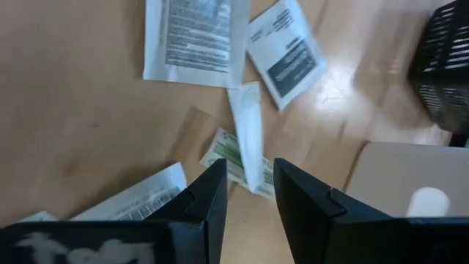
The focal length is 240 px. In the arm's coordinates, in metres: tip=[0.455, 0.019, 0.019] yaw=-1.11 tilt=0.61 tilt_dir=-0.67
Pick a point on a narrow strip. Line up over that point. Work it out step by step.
Narrow strip: pixel (246, 132)
Spot straight below the gripper: (224, 158)
Gap right in the image ≈ 0.012 m
Gap up in the image ≈ 0.014 m
Image right, in the arm's axes = (cos(yaw), sin(yaw)) = (cos(-1.11), sin(-1.11)) = (0.445, -0.896)
Image up, in the arm's axes = (-sin(yaw), cos(yaw)) = (0.896, 0.445)
Move = gap right * image right + gap up * image up = 0.012 * (0.445, -0.896) + 0.014 * (0.896, 0.445) = (0.018, -0.005) m
Target = tip + move = (0.455, 0.019) + (0.018, -0.005) = (0.473, 0.014) m
Length of the move = sqrt(0.018^2 + (-0.005)^2) = 0.019 m
Already lined up (within 0.02 m)? 0.019 < 0.02, so yes
